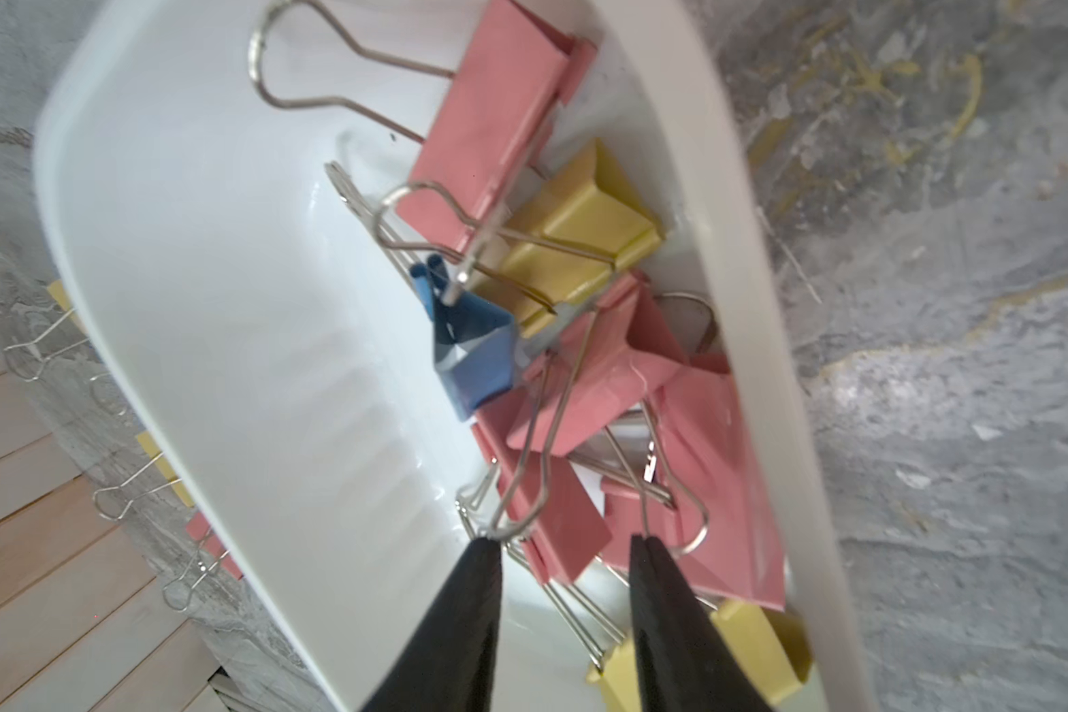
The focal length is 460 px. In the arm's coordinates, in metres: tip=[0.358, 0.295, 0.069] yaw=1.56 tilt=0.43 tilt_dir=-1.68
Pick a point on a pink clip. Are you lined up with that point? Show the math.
Pink clip: at (615, 357)
Spot straight below the gripper: (636, 426)
Offset right in the image ≈ -0.002 m
Offset up in the image ≈ 0.029 m
Image right, in the arm's axes = (cos(yaw), sin(yaw)) = (cos(1.56), sin(1.56)) = (0.011, 1.000)
Image up, in the arm's axes = (-sin(yaw), cos(yaw)) = (-1.000, 0.011)
Move = offset right × image right + offset up × image up = -0.002 × (0.011, 1.000) + 0.029 × (-1.000, 0.011) = (-0.029, -0.002) m
Goal = tip + move = (0.358, 0.295) + (-0.029, -0.002) = (0.329, 0.293) m
Distance to move = √((-0.029)² + (-0.002)²) = 0.029 m
Lined up (within 0.02 m)? 0.029 ≥ 0.02, so no
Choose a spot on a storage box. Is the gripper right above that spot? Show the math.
Storage box: at (190, 215)
Spot straight below the gripper: (636, 426)
Offset right in the image ≈ -0.113 m
Offset up in the image ≈ 0.054 m
Image right, in the arm's axes = (cos(yaw), sin(yaw)) = (cos(1.56), sin(1.56)) = (0.011, 1.000)
Image up, in the arm's axes = (-sin(yaw), cos(yaw)) = (-1.000, 0.011)
Move = offset right × image right + offset up × image up = -0.113 × (0.011, 1.000) + 0.054 × (-1.000, 0.011) = (-0.055, -0.112) m
Goal = tip + move = (0.358, 0.295) + (-0.055, -0.112) = (0.303, 0.183) m
Distance to move = √((-0.055)² + (-0.112)²) = 0.125 m
Lined up (within 0.02 m)? 0.125 ≥ 0.02, so no
